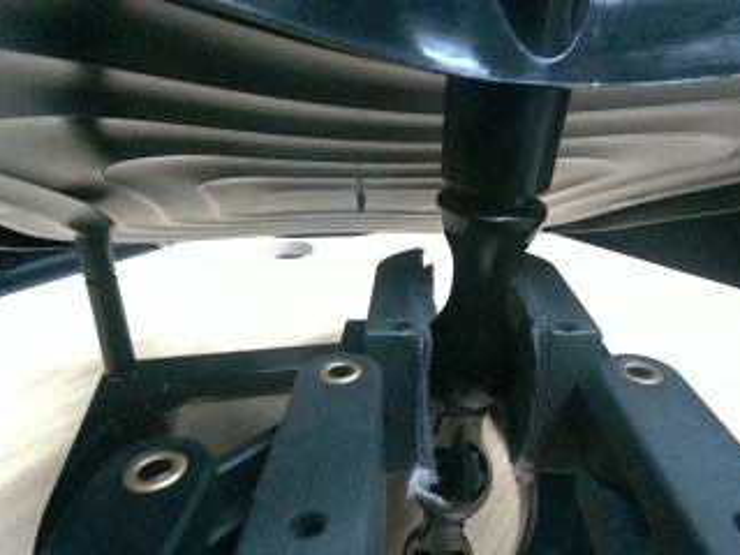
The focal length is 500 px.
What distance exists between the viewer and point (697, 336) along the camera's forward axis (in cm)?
39.8

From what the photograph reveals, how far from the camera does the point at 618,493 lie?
0.208ft

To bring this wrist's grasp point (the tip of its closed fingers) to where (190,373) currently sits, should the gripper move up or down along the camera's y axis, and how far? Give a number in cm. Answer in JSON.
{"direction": "down", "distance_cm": 5.3}

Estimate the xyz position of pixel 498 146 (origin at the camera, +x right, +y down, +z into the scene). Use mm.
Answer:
(19, -19, 71)

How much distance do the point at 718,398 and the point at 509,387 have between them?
32.4 centimetres

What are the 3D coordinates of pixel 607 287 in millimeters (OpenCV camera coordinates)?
(231, 10, 469)

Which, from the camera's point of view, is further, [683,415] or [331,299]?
[331,299]

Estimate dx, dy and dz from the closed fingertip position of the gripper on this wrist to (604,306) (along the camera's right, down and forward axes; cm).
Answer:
(19.3, 2.0, 32.6)

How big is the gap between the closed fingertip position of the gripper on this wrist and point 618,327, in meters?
0.352

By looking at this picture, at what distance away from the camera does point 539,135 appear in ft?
0.227

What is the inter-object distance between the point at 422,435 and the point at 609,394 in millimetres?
32

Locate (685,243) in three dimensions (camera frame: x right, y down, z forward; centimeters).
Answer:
(35.4, -3.8, 53.1)

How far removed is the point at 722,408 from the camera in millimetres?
318

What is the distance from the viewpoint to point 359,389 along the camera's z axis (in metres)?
0.071

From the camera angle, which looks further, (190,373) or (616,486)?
(190,373)

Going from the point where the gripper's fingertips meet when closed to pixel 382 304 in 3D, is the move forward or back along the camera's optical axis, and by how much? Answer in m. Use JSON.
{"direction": "back", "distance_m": 0.022}

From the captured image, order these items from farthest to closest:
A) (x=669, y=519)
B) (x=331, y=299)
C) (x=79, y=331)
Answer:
(x=331, y=299), (x=79, y=331), (x=669, y=519)

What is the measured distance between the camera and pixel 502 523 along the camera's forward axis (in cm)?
23.7

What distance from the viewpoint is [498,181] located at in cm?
7.4

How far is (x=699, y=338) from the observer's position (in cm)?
39.4

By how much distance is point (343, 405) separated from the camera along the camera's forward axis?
6.8 cm

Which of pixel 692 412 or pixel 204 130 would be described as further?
pixel 204 130

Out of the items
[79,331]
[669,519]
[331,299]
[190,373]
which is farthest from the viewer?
[331,299]

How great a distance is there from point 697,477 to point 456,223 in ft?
0.154

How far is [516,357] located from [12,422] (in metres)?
0.314

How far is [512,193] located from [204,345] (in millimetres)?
325

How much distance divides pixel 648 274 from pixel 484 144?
1.686ft
